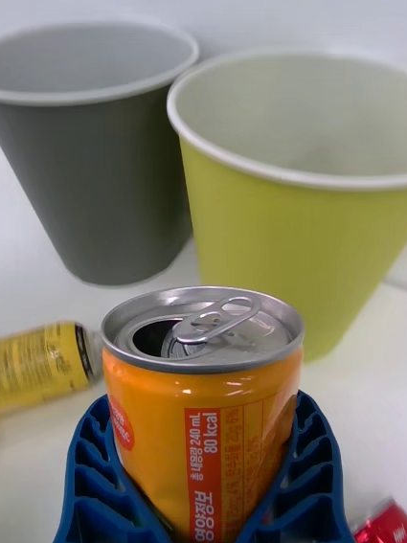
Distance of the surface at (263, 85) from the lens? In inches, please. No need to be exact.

13

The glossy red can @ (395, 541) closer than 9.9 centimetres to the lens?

No.

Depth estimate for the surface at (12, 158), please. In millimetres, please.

315

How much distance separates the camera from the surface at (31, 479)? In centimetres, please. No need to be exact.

30

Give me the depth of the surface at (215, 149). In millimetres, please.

210

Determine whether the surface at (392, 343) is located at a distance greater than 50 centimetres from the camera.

No.

